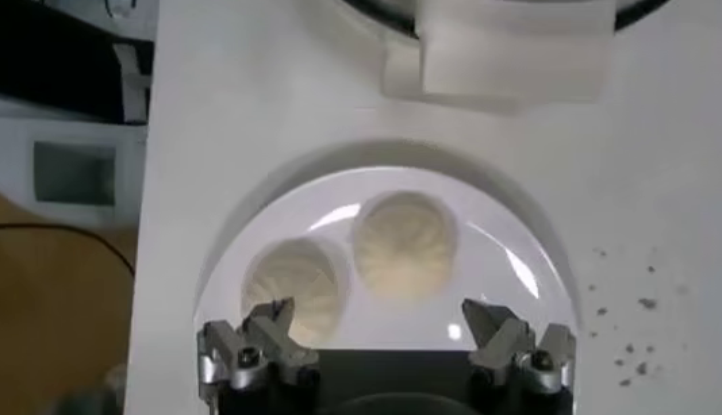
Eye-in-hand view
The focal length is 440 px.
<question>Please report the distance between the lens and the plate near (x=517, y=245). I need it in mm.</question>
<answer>362 mm</answer>
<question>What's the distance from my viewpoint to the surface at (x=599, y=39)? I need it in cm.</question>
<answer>18.8 cm</answer>
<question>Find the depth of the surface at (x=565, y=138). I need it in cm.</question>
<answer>38.5 cm</answer>
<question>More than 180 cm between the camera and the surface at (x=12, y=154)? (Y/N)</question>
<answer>N</answer>
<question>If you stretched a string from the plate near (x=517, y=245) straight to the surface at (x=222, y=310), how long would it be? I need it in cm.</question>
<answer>24.6 cm</answer>
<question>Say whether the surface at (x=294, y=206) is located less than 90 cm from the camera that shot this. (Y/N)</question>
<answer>Y</answer>
